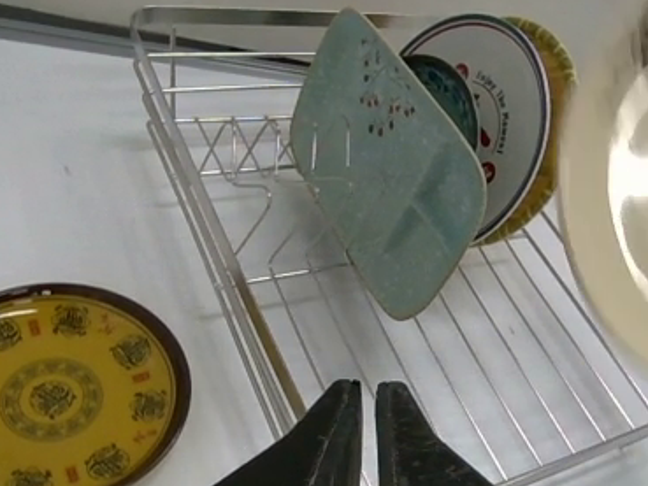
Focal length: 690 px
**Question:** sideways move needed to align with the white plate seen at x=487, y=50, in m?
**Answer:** From here, 0.076 m to the right.

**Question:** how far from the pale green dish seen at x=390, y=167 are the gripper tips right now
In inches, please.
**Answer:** The gap is 13.5 in.

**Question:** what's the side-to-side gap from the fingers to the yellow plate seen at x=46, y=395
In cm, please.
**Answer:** Close to 19.6 cm to the left.

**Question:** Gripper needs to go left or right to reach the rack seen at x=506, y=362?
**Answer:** Right, I think.

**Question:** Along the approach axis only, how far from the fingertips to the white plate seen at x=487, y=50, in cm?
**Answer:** Around 38.8 cm forward.

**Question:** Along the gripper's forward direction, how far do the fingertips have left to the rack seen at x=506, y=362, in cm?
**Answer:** That'd be 23.0 cm.

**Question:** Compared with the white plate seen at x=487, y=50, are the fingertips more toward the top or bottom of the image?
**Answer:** The fingertips are closer to the bottom edge than the white plate seen at x=487, y=50.

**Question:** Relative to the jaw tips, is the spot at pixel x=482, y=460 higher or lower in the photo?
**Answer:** In the photo, the spot at pixel x=482, y=460 appears lower than the jaw tips.

